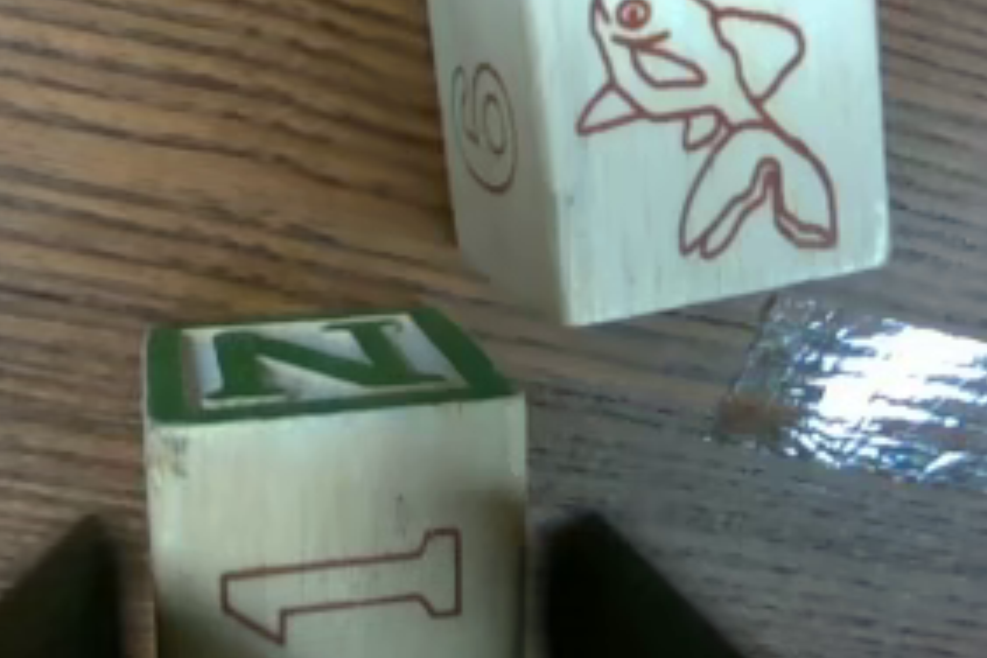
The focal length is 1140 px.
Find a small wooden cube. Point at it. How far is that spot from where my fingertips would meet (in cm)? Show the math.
Where the fingertips would meet: pixel (342, 574), depth: about 9.5 cm
Small wooden cube: pixel (337, 432), depth: about 8.6 cm
Ahead = object depth - fingertip depth = 8.6 - 9.5 = -0.9 cm
Right of the fingertips: about 0.0 cm
Down from the fingertips: about -1.4 cm
Total distance = sqrt(ahead^2 + right^2 + down^2) = sqrt((-0.9)^2 + 0.0^2 + (-1.4)^2) = 1.7 cm
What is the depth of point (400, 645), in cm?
8.7
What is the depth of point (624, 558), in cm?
8.2
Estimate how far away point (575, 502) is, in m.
0.124
